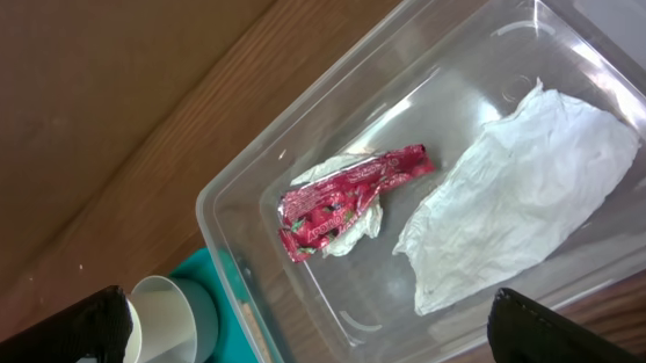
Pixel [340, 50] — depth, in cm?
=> I'd estimate 36.9 centimetres.
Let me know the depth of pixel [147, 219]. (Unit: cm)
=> About 50.1 centimetres.
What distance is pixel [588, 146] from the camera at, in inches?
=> 10.1 inches, roughly.
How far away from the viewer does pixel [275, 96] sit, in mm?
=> Somewhere near 404 millimetres.
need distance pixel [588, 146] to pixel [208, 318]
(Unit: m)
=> I get 0.378 metres.
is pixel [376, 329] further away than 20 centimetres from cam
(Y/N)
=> Y
